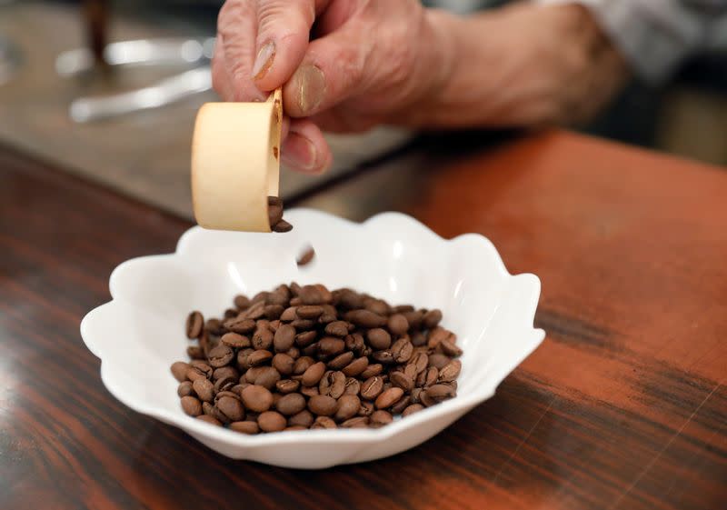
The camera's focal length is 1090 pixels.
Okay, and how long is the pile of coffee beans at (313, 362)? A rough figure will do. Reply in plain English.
close to 10 centimetres
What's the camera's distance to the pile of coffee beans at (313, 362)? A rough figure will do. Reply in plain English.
37 centimetres.
